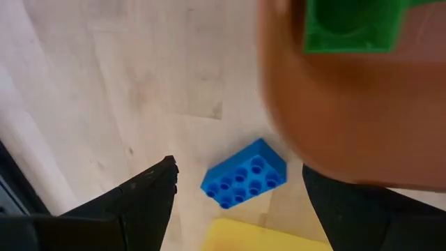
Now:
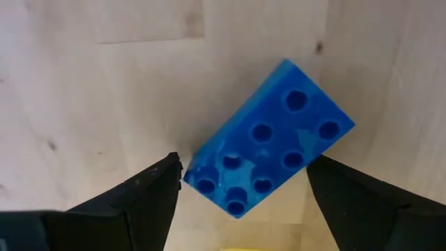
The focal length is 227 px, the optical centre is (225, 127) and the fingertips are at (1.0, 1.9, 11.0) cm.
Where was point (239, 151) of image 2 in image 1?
[228, 183]
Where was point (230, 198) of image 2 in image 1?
[223, 201]
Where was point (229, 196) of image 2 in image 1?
[222, 200]
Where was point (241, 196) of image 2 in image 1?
[228, 201]
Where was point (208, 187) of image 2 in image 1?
[211, 194]
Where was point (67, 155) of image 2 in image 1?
[138, 156]
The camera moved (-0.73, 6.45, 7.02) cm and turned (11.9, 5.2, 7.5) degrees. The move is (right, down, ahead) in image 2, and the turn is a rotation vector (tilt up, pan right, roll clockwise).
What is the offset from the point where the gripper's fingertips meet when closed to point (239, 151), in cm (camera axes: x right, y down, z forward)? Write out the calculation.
Match in image 1: (228, 183)
Lens distortion: small
With the camera's turn undone = (228, 183) rotated by (-11.9, -5.2, -7.5) degrees = (218, 237)
Parallax in y = 237 − 151 = 86 px
Pixels from centre = 237 − 127 = 110 px
Depth = (focal length × move down − pixels from centre × move ahead) ÷ parallax = (227 × 6.45 − 110 × 7.02) ÷ 86 = (1464.15 − 772.2) ÷ 86 = 691.95 ÷ 86 = 8.0 cm
Right of the camera = (x − centre x) × depth ÷ focal length = (239 − 225) × 8.0 ÷ 227 = 0.5 cm
Down from the camera = (y − centre y) × depth ÷ focal length = (151 − 127) × 8.0 ÷ 227 = 0.8 cm
From the fingertips = (right, down, depth) − fingertips = (0.5, 0.8, 8.0) − (1.0, 1.9, 11.0) = (-0.5, -1.1, -3.0) cm
Between the fingers? no
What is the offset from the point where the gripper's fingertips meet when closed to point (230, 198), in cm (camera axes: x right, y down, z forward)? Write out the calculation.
Match in image 1: (223, 201)
Lens distortion: small
With the camera's turn undone = (223, 201) rotated by (-11.9, -5.2, -7.5) degrees = (215, 259)
Parallax in y = 259 − 198 = 61 px
Pixels from centre = 259 − 127 = 132 px
Depth = (focal length × move down − pixels from centre × move ahead) ÷ parallax = (227 × 6.45 − 132 × 7.02) ÷ 61 = (1464.15 − 926.64) ÷ 61 = 537.51 ÷ 61 = 8.8 cm
Right of the camera = (x − centre x) × depth ÷ focal length = (230 − 225) × 8.8 ÷ 227 = 0.2 cm
Down from the camera = (y − centre y) × depth ÷ focal length = (198 − 127) × 8.8 ÷ 227 = 2.8 cm
From the fingertips = (right, down, depth) − fingertips = (0.2, 2.8, 8.8) − (1.0, 1.9, 11.0) = (-0.8, 0.9, -2.2) cm
Between the fingers? yes
